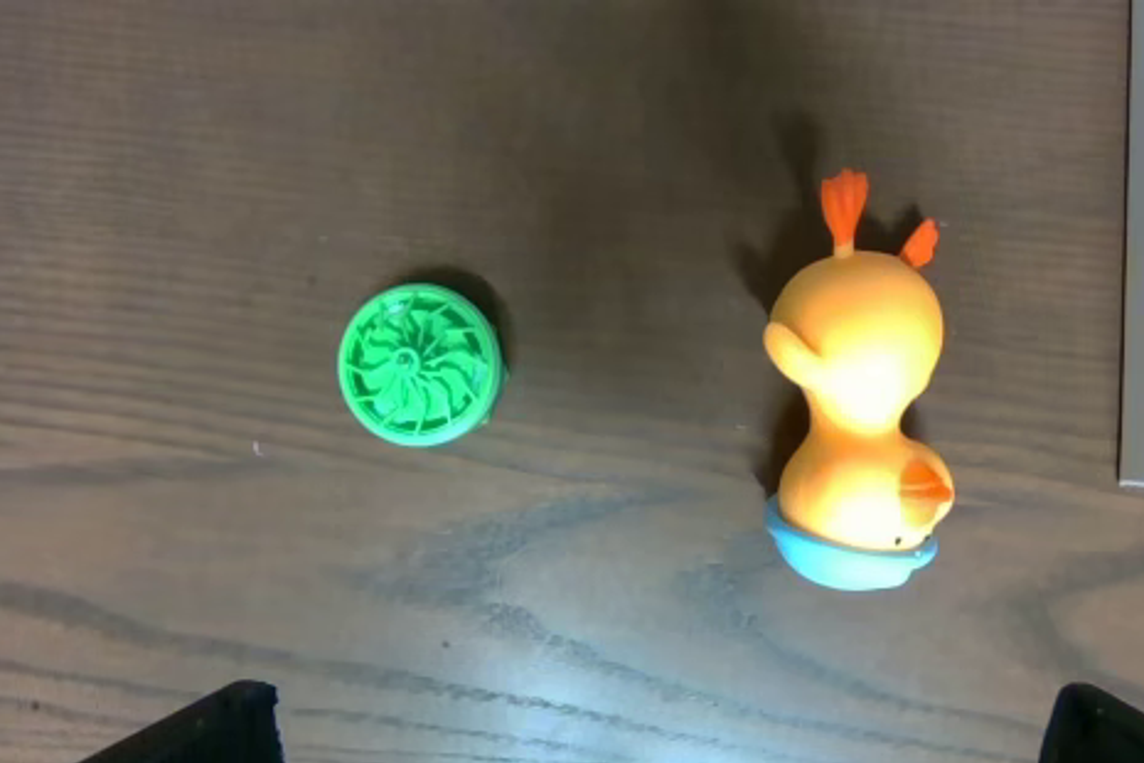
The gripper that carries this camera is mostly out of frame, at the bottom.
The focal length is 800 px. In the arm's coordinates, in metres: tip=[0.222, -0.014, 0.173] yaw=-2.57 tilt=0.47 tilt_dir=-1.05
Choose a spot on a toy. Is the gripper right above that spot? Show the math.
Toy: pixel (854, 333)
Where the gripper would land: (636, 546)
Offset right in the image ≈ 0.063 m
Offset up in the image ≈ 0.068 m
Image right, in the arm's axes = (cos(yaw), sin(yaw)) = (cos(-2.57), sin(-2.57)) = (-0.841, -0.541)
Image up, in the arm's axes = (-sin(yaw), cos(yaw)) = (0.541, -0.841)
Move = offset right · image right + offset up · image up = 0.063 · (-0.841, -0.541) + 0.068 · (0.541, -0.841) = (-0.016, -0.091) m
Goal = tip + move = (0.222, -0.014) + (-0.016, -0.091) = (0.206, -0.105) m
Length of the move = √((-0.016)² + (-0.091)²) = 0.092 m
Lined up (within 0.02 m)? 0.092 ≥ 0.02, so no
